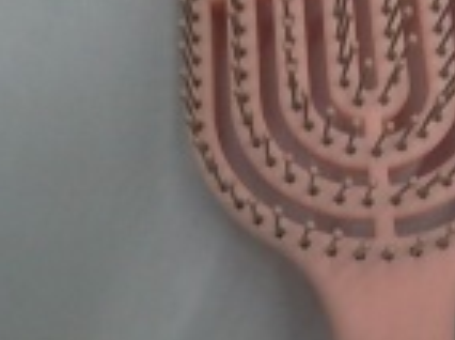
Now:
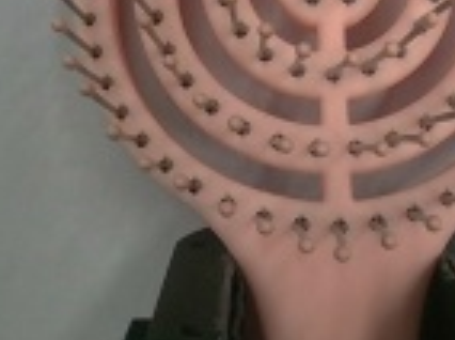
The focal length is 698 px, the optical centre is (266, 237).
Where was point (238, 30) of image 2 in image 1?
[307, 126]
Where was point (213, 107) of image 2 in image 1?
[291, 178]
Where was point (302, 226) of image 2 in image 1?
[360, 255]
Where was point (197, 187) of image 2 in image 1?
[282, 233]
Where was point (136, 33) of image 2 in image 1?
[232, 131]
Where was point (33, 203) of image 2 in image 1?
[150, 265]
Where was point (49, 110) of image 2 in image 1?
[164, 196]
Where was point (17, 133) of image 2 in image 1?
[139, 213]
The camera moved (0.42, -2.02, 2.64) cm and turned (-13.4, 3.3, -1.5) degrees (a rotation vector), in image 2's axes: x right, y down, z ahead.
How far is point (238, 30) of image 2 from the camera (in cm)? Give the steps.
In image 1: (307, 126)
Lens distortion: small
Corrected for the turn = (307, 126) rotated by (13.4, -3.3, 1.5) degrees = (273, -50)
Shift in y = -50 - 30 = -80 px
Pixels from centre = -50 - 237 = -287 px
Depth = (focal length * move down - pixels from centre * move ahead) / shift = (698 * (-2.02) - (-287) * 2.64) / (-80) = (-1409.96 - (-757.68)) / (-80) = -652.28 / (-80) = 8.2 cm
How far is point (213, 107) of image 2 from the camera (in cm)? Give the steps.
In image 1: (291, 178)
Lens distortion: small
Corrected for the turn = (291, 178) rotated by (13.4, -3.3, 1.5) degrees = (255, 7)
Shift in y = 7 - 107 = -100 px
Pixels from centre = 7 - 237 = -230 px
Depth = (focal length * move down - pixels from centre * move ahead) / shift = (698 * (-2.02) - (-230) * 2.64) / (-100) = (-1409.96 - (-607.2)) / (-100) = -802.76 / (-100) = 8.0 cm
